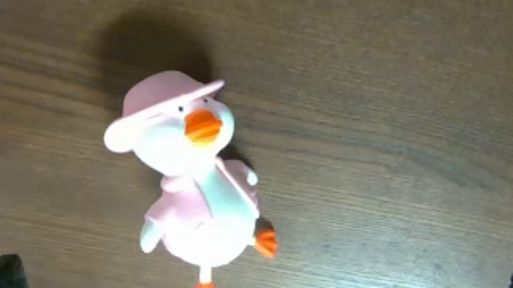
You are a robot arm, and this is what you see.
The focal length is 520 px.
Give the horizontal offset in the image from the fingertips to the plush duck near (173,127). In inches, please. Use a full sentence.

The side offset from the fingertips to the plush duck near (173,127) works out to 2 in left.

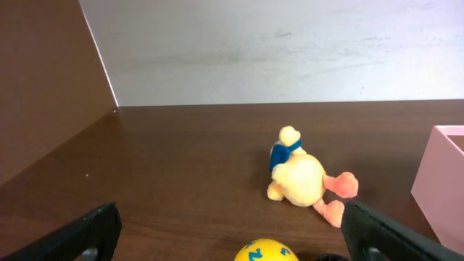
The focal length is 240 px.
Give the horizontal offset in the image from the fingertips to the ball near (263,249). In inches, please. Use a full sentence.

The side offset from the fingertips to the ball near (263,249) works out to 1 in right.

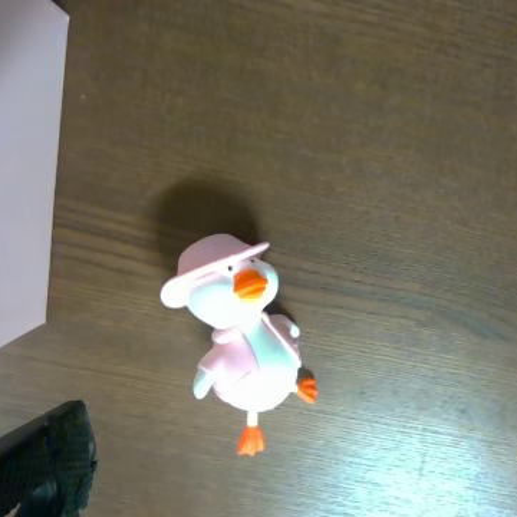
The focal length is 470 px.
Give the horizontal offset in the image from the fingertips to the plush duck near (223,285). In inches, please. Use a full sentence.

The side offset from the fingertips to the plush duck near (223,285) works out to 2 in left.

